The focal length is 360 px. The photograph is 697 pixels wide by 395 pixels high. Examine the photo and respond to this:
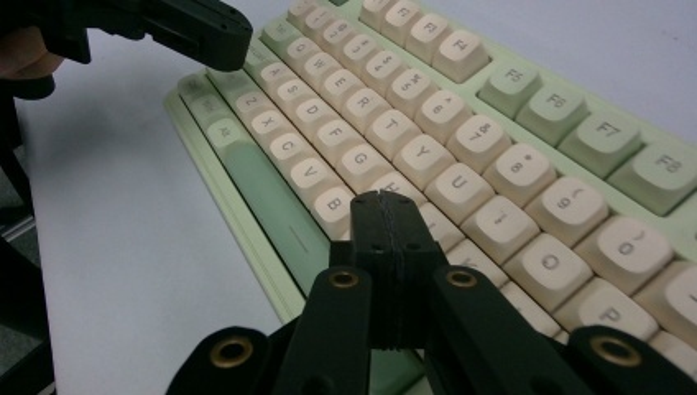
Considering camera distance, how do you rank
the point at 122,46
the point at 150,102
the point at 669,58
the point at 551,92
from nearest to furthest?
the point at 551,92 → the point at 669,58 → the point at 150,102 → the point at 122,46

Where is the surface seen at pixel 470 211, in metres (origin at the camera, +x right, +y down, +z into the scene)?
(0.041, 0.005, 0.120)

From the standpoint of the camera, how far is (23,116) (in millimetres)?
262

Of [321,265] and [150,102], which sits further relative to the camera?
[150,102]

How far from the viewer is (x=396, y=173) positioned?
0.134m

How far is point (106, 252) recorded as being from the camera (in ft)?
0.590

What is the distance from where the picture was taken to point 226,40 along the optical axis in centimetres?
15.2

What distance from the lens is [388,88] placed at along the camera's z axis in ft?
0.515

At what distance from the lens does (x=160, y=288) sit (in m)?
0.163

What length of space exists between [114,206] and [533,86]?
21.3cm

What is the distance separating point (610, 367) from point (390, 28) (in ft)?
0.541

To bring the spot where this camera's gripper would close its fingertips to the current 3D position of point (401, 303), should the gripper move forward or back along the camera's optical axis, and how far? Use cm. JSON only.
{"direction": "back", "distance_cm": 3.9}

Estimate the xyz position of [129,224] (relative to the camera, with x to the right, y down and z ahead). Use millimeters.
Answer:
(-115, 14, 186)

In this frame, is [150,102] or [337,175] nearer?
[337,175]

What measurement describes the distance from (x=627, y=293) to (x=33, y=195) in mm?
293

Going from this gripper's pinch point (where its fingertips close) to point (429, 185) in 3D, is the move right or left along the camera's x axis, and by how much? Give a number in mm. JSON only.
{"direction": "right", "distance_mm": 21}

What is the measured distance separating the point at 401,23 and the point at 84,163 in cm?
20.5

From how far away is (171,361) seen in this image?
144 mm

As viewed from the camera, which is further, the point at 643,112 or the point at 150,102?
the point at 150,102

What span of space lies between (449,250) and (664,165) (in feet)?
0.224

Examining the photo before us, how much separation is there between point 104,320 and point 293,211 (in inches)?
4.11

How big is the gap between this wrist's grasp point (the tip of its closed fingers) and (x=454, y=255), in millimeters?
28

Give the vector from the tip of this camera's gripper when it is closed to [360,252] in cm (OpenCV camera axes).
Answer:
(-0.6, 0.5, -3.8)

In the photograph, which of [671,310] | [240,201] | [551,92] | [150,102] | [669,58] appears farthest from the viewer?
[150,102]

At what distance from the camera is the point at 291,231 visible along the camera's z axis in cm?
13.2

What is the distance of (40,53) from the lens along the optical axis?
17.5cm

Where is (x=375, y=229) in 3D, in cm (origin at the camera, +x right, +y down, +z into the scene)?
(0.6, 0.7, 8.1)
